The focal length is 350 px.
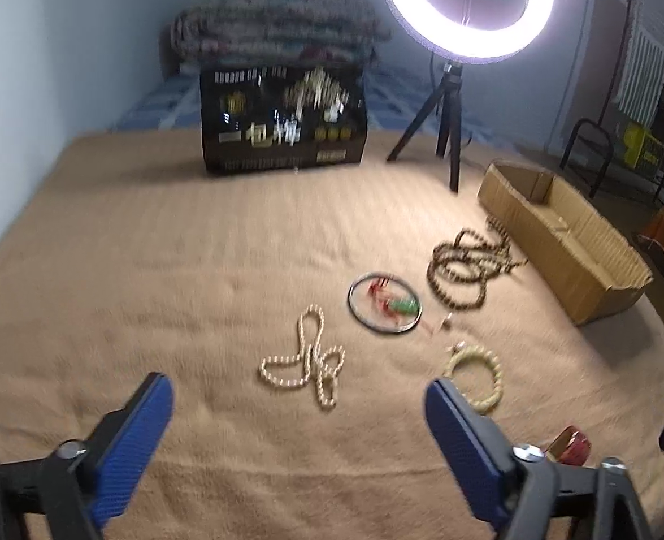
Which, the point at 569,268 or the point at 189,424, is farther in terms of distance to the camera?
the point at 569,268

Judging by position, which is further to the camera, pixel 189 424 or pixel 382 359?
pixel 382 359

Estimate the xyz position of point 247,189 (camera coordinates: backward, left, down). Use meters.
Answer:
(-0.433, 0.108, -0.104)

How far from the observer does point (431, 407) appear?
0.341ft

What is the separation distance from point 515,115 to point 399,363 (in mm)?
2132

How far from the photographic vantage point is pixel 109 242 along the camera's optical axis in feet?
1.07

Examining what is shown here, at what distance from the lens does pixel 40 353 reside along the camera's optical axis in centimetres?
21.7

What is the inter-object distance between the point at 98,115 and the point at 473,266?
0.77m

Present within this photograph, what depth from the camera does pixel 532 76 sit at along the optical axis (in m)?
1.60

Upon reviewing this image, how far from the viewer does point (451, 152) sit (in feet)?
1.65

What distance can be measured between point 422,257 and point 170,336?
0.880 feet

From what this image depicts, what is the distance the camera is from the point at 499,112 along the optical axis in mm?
1776

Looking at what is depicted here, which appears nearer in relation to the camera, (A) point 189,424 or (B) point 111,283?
(A) point 189,424

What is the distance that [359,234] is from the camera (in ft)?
1.28

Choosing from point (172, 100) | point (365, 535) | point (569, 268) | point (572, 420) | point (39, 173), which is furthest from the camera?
point (172, 100)

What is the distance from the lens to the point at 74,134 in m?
0.50

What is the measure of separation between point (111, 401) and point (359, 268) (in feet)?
0.84

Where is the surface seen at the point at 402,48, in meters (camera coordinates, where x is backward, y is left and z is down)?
(-1.490, -0.386, -1.117)

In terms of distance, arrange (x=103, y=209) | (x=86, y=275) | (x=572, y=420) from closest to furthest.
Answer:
1. (x=572, y=420)
2. (x=86, y=275)
3. (x=103, y=209)

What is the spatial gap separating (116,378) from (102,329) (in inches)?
2.09

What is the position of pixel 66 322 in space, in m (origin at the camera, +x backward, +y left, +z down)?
(-0.246, 0.238, 0.046)

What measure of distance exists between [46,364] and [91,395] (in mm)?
60

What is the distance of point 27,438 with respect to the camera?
164mm
